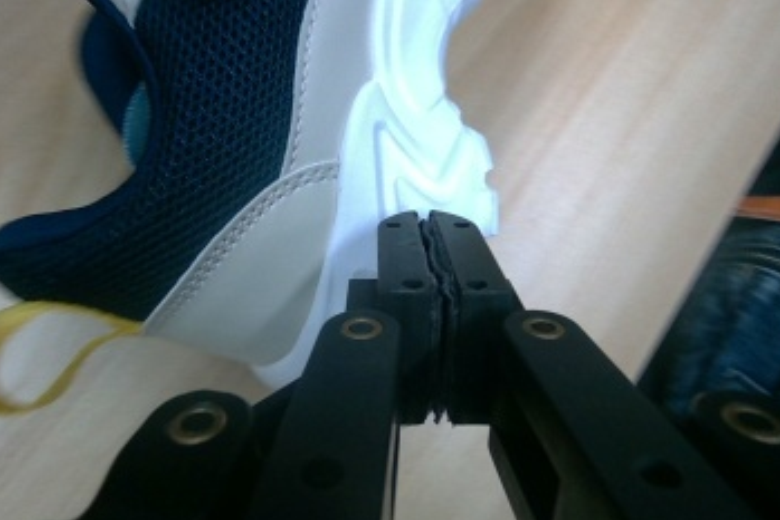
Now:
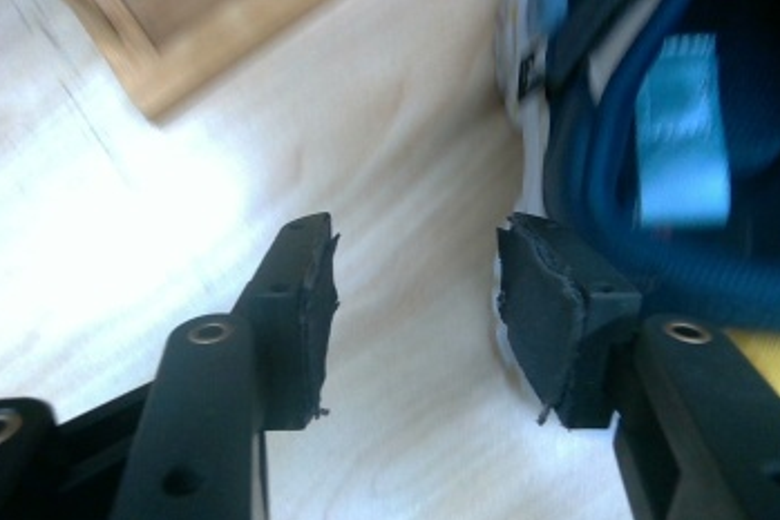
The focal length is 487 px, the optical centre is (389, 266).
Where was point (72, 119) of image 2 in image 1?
out of view
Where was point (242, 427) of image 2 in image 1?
on the gripper
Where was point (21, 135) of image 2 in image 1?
out of view
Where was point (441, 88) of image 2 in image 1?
[24, 135]
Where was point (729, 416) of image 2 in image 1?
on the gripper
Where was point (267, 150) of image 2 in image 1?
out of view
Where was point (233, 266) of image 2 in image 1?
out of view
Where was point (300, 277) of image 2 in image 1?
on the gripper
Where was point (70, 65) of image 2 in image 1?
out of view
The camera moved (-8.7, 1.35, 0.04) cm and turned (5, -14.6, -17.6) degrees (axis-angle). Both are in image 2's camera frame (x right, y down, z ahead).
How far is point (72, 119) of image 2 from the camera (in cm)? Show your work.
Same point in image 1: out of view, so can't triangulate
Estimated depth ≈ 21.1 cm
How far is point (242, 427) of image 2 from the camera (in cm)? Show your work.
Same point in image 1: it moves with the camera, so can't triangulate
Estimated depth ≈ 5.8 cm
